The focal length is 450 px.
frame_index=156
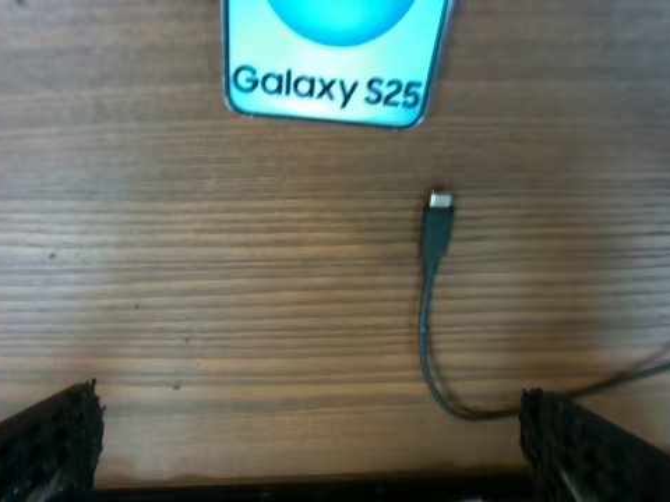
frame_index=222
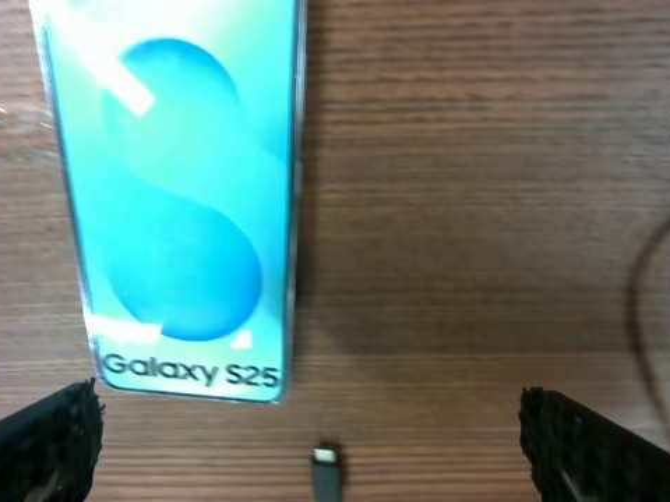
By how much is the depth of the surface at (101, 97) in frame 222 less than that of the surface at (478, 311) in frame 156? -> 10.2 cm
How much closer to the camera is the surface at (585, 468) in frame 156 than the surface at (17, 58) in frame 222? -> 4.6 cm
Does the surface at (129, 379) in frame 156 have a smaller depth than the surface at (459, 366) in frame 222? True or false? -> false
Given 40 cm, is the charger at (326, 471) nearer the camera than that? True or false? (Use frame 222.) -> true
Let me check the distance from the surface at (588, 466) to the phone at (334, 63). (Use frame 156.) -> 12.7 cm
